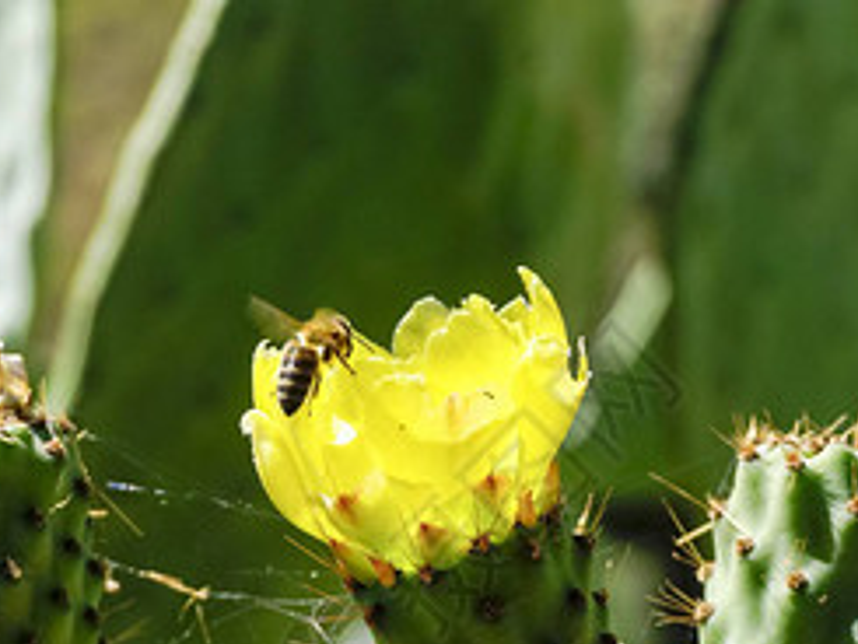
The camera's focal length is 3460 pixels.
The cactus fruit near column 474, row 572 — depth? Approximately 43.4 centimetres.
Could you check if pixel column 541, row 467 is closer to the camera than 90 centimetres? yes
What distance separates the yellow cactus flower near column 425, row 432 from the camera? I'd say 43.4 centimetres.
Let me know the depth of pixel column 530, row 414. 43.9 centimetres, roughly.
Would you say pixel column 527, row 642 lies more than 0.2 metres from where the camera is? yes
